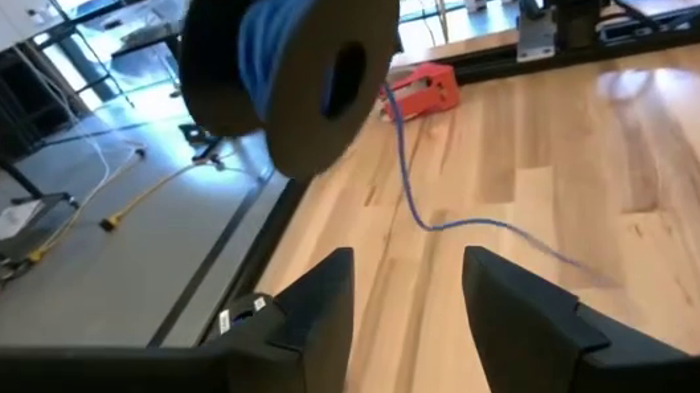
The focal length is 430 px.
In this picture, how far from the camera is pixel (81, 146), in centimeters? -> 411.5 cm
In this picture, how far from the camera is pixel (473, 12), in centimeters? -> 321.1 cm
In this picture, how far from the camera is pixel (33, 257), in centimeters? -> 268.8 cm
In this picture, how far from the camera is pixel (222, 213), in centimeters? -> 232.3 cm
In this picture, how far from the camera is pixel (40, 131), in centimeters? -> 422.2 cm
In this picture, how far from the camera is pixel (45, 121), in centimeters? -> 424.4 cm
